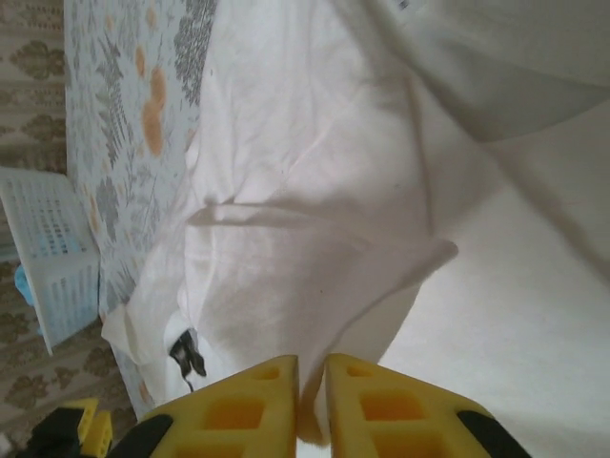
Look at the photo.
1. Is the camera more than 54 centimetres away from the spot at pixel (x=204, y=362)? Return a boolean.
False
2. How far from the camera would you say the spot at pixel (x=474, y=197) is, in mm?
123 millimetres
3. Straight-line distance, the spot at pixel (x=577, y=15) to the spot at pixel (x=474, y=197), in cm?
5.4 centimetres
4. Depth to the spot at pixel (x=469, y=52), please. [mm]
114 millimetres
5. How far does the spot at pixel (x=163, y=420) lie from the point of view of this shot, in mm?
62 millimetres
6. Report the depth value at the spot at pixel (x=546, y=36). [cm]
9.8 centimetres
